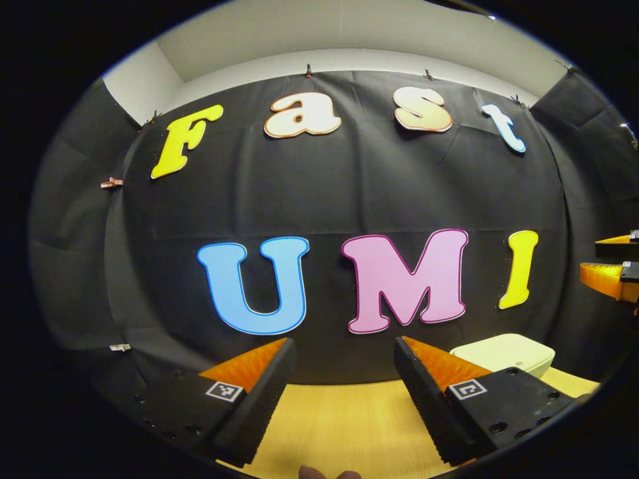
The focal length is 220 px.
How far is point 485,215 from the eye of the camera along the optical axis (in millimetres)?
470

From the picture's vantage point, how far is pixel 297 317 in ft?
1.648

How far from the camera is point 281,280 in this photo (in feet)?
1.653

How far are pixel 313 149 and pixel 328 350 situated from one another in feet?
2.026

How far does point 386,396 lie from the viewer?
0.486m

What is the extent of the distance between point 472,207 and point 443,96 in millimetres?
485

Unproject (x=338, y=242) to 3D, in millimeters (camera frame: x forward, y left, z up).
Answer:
(501, -45, -8)

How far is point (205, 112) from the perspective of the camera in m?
0.557

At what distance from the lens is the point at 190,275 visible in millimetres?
526

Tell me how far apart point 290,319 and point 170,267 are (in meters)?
0.410

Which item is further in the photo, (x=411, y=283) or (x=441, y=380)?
(x=411, y=283)

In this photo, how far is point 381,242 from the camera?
1.611 feet

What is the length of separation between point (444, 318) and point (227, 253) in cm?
61.4

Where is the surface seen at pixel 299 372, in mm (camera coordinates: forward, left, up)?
(545, 75, -469)

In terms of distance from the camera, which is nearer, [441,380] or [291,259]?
[441,380]

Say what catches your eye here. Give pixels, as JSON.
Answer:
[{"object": "desktop", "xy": [345, 419]}]

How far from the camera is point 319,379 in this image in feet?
1.812
